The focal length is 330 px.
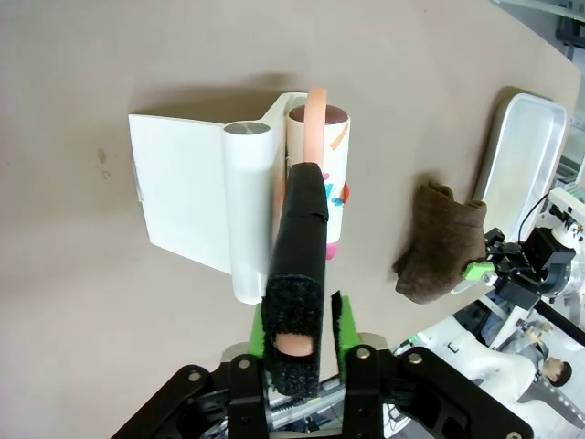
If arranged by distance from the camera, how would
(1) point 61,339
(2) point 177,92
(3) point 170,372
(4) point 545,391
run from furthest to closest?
(4) point 545,391 > (3) point 170,372 > (1) point 61,339 > (2) point 177,92

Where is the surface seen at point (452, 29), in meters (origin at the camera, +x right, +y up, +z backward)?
(0.162, 0.219, -0.275)

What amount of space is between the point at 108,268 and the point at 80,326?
2.88 inches

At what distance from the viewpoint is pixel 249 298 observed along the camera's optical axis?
20.0 cm

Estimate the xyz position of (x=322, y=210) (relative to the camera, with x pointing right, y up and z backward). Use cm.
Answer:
(1.0, 1.1, -14.1)

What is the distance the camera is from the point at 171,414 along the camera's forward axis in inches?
3.22

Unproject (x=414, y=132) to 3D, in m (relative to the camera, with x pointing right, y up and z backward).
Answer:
(0.123, 0.112, -0.326)

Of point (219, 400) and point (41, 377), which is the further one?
point (41, 377)

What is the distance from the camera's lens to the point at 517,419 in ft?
0.224

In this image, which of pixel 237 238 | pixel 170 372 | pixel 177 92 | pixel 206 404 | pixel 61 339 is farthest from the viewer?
pixel 170 372

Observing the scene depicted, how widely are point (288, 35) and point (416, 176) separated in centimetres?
22.8

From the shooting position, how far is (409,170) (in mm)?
354

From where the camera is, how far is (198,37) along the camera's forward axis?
183 millimetres

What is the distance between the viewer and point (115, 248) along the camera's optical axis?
234 millimetres

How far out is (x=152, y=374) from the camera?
12.91 inches

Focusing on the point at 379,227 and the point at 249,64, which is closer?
the point at 249,64

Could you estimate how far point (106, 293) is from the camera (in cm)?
24.8

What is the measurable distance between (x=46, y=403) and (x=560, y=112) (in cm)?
94.4

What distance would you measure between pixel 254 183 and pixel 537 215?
79.3 cm

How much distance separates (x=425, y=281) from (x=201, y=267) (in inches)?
10.21

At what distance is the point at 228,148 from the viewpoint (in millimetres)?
149

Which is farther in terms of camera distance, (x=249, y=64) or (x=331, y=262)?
(x=331, y=262)

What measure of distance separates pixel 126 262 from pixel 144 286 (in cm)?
3.1
